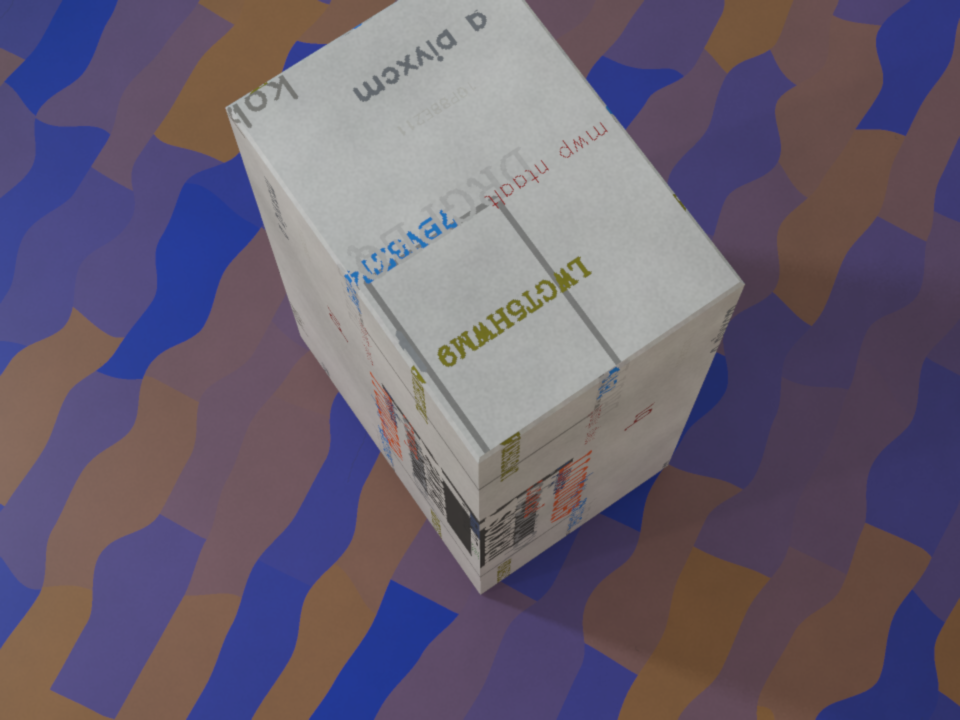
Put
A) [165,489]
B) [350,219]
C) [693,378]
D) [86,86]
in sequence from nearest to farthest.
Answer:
[350,219] → [693,378] → [165,489] → [86,86]

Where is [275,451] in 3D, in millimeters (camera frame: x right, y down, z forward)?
(-57, 26, 502)

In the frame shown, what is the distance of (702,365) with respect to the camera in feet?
1.309

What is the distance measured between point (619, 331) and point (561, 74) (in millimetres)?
56

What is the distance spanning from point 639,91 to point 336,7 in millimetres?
95

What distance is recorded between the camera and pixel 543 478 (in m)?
0.397

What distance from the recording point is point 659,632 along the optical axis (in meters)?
0.487

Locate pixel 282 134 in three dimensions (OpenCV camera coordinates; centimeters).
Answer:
(-4.0, -4.5, 36.0)

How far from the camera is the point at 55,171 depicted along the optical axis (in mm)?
526

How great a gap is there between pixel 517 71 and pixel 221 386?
178mm

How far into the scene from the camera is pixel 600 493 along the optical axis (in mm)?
467

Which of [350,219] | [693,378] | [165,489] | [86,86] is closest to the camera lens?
[350,219]

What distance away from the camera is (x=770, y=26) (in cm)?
53.9

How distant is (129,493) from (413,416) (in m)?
0.141

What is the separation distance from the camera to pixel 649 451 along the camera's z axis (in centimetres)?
45.8

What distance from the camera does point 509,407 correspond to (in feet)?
1.126

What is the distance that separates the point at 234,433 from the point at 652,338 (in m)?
0.189

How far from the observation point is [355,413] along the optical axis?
0.502 meters

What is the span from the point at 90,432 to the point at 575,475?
157mm

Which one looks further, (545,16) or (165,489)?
(545,16)

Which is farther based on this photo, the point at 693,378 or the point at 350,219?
the point at 693,378

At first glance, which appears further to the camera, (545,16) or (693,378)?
(545,16)

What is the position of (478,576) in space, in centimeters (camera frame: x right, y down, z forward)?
(0.0, 5.6, 46.5)
